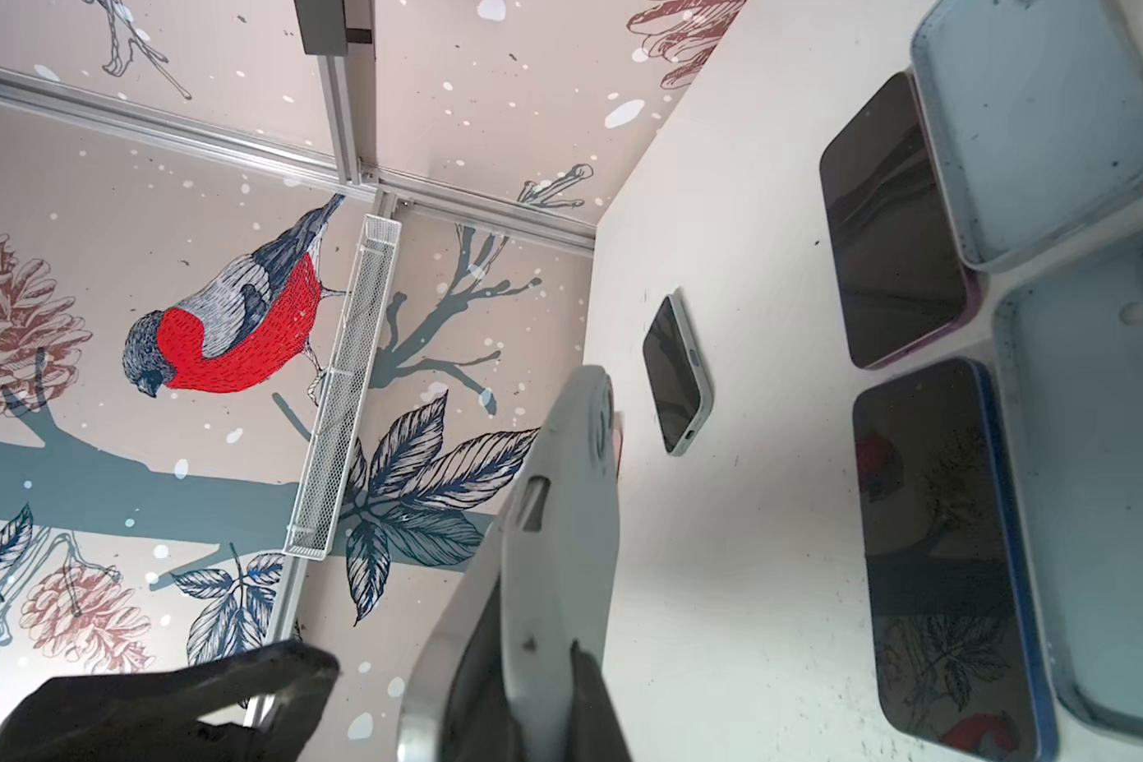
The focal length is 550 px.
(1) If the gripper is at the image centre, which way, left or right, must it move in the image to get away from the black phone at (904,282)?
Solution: left
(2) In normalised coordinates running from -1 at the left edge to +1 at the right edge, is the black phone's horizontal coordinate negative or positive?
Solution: positive
